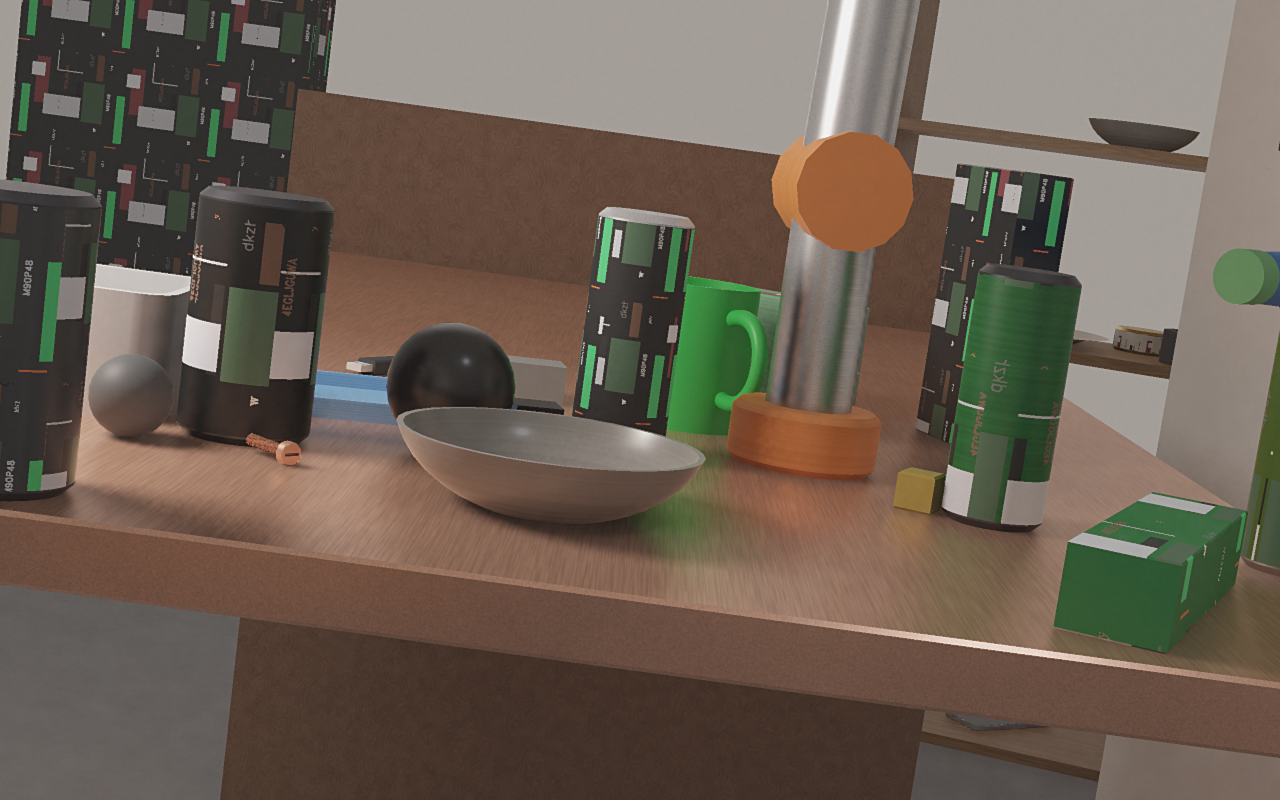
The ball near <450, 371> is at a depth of 0.96 metres.
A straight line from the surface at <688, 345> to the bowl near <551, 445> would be 0.24 metres long.
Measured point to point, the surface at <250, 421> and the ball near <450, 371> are 0.10 metres apart.
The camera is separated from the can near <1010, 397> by 0.97 metres.
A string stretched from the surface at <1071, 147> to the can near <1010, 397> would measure 1.82 metres.
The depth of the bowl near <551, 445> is 0.94 metres.
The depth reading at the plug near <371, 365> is 1.22 metres.
